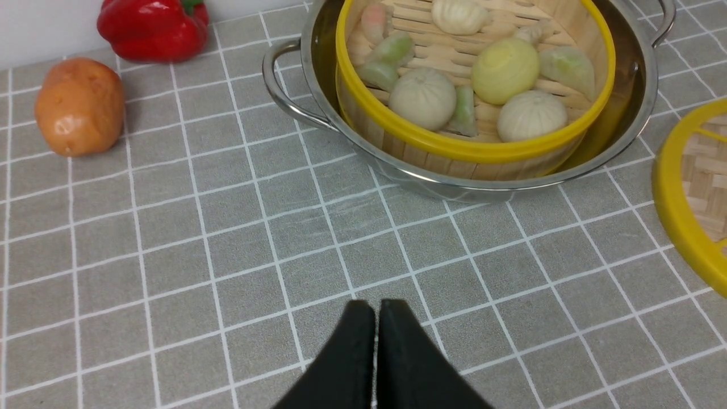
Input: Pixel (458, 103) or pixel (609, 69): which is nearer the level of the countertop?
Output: It's pixel (458, 103).
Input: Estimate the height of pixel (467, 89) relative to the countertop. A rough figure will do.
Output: Its height is 5 centimetres.
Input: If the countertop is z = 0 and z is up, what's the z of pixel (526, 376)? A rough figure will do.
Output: Its height is 0 centimetres.
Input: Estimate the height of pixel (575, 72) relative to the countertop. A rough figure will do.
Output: It's 6 centimetres up.
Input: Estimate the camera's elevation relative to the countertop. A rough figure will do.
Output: The camera is at 35 centimetres.
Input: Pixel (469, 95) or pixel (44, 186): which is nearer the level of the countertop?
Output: It's pixel (44, 186).
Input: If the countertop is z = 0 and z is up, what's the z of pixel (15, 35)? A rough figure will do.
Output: It's 2 centimetres up.
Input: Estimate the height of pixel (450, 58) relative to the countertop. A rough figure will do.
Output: It's 4 centimetres up.
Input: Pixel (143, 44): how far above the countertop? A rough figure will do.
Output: Its height is 3 centimetres.
